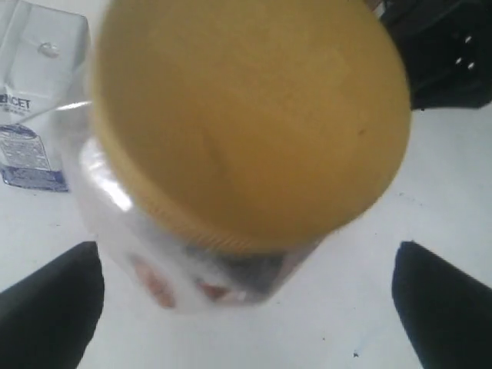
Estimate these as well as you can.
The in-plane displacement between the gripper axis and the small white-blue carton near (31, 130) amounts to 0.091 m to the left and 0.030 m up.
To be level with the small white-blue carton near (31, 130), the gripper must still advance 0.054 m.
